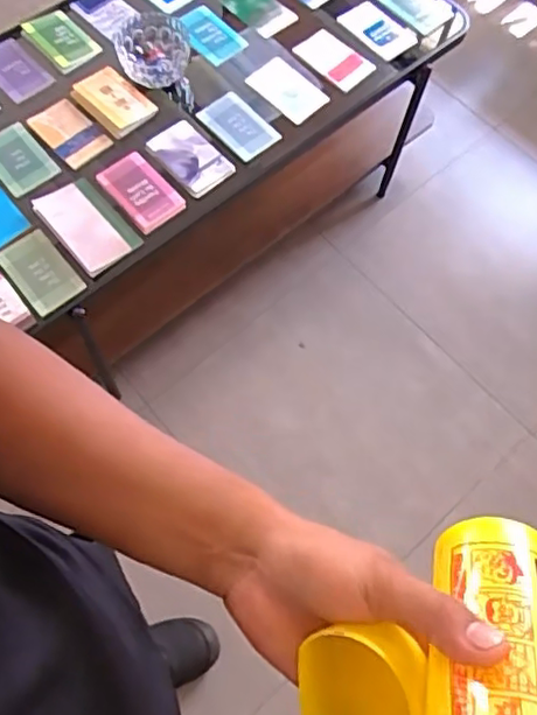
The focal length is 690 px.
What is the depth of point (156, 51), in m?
1.316
